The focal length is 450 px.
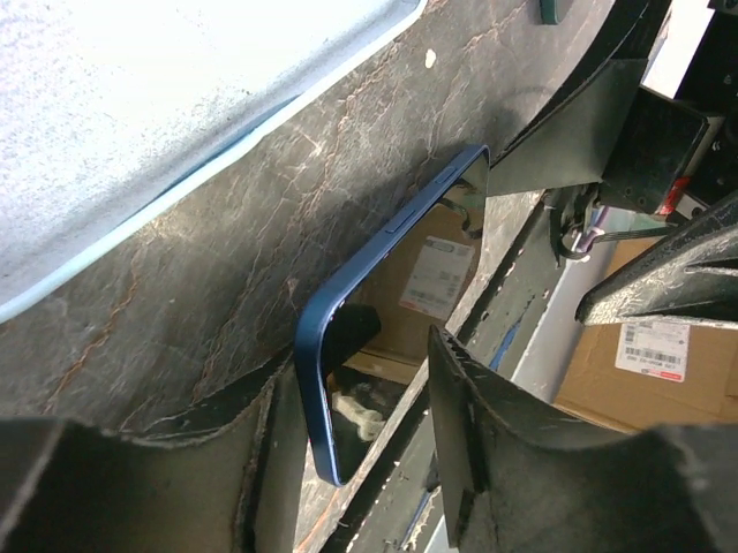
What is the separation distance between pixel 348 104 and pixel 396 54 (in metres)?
0.028

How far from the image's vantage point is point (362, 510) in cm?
22.8

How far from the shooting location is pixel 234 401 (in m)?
0.086

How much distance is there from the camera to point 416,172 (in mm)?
180

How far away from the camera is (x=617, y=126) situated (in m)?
0.223

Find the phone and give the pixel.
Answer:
[386, 289]

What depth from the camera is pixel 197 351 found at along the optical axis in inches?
4.61

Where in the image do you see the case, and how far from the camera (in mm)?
[140, 128], 90 mm

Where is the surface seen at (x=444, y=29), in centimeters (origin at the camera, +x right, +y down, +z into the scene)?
(2.6, -9.3, 16.8)

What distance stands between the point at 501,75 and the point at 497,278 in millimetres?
129

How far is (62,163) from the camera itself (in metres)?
0.081

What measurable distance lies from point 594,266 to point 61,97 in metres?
0.587

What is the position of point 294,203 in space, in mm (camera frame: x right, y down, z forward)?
(-23, -22, 131)

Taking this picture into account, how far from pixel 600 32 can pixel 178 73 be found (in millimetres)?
196

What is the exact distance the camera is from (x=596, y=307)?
0.508 ft

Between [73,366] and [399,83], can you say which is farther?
[399,83]

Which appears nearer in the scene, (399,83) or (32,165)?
(32,165)

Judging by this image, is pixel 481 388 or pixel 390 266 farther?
pixel 390 266

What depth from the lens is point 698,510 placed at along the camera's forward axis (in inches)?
1.18
